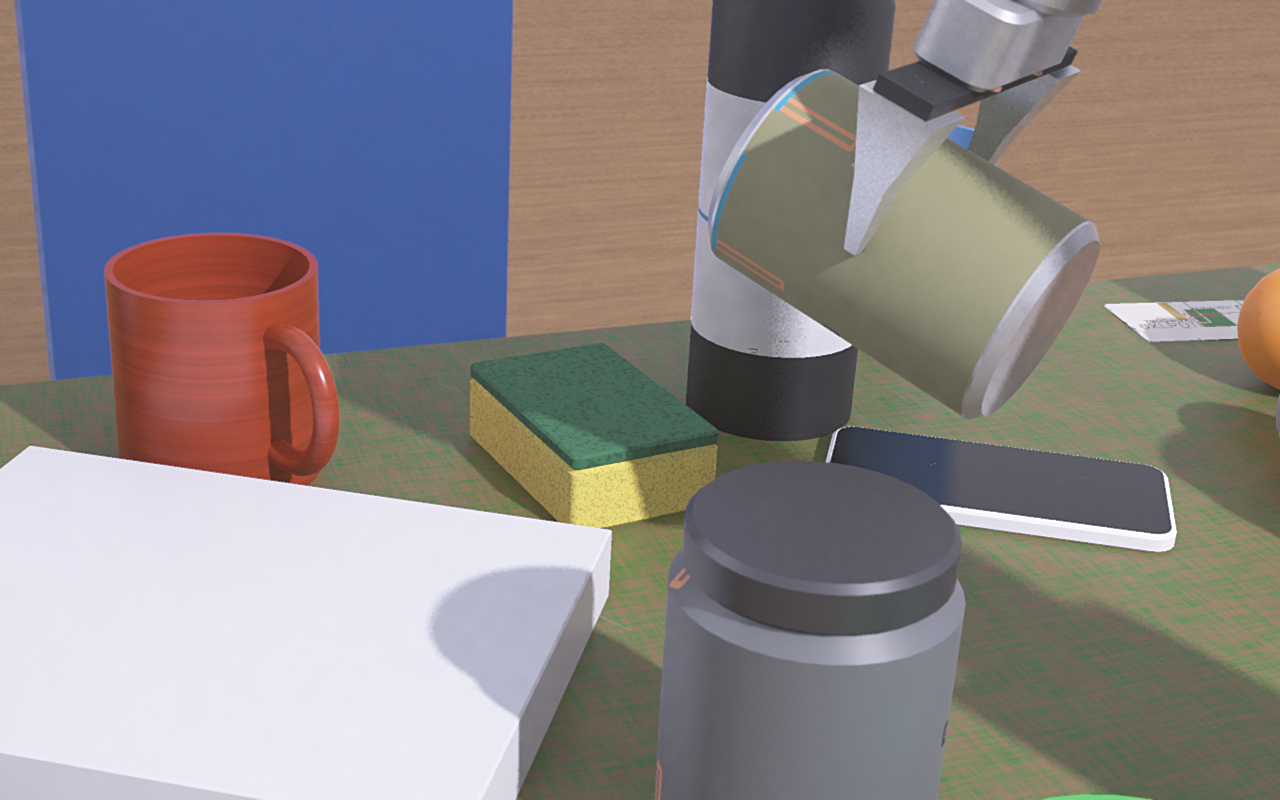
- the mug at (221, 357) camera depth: 65.2 centimetres.
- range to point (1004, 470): 72.8 centimetres.
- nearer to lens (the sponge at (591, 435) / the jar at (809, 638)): The jar.
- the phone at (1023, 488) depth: 71.4 centimetres.
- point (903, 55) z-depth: 437.4 centimetres.
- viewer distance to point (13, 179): 307.5 centimetres.
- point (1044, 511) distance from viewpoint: 69.5 centimetres.
